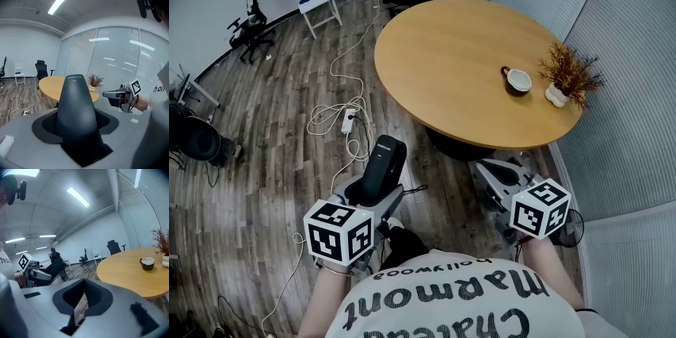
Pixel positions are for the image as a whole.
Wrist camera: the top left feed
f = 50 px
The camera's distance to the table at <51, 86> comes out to 0.53 m.
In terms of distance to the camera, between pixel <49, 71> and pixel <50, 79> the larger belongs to pixel <49, 71>.
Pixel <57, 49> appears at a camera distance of 2.24 m.
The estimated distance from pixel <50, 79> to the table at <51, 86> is 0.25 m.
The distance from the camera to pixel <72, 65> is 1.70 m.
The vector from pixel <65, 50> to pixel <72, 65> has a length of 1.00 m.
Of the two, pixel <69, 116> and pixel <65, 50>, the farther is pixel <65, 50>.
